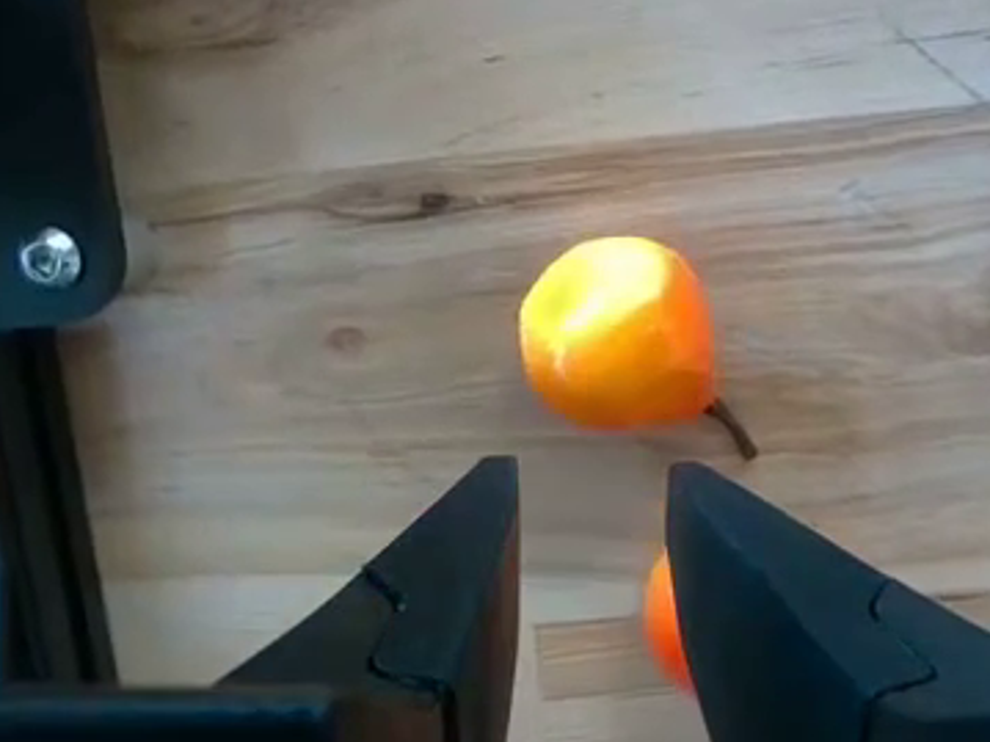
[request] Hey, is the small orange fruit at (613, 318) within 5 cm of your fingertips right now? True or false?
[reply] true
